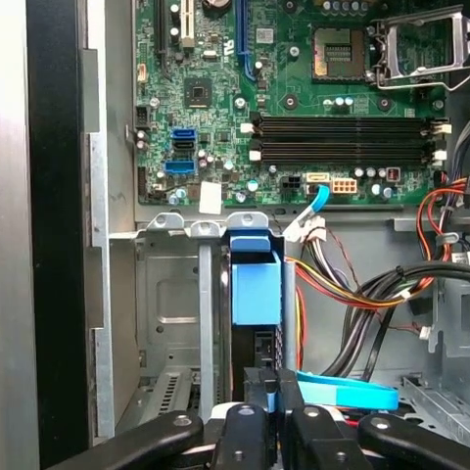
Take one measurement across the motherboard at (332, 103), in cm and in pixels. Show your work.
True size ≈ 24.4 cm
Endpoints: (135, 103), (444, 103)
Size in pixels = 444 - 135 = 309 px
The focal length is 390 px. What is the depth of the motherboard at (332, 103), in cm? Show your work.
Depth = focal length * true size / size in pixels = 390 * 24.4 / 309 = 30.8 cm
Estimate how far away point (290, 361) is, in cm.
17.6
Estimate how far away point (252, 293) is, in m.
0.165
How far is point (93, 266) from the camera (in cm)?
15.1
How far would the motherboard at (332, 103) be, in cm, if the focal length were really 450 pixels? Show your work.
Depth = focal length * true size / size in pixels = 450 * 24.4 / 309 = 35.5 cm
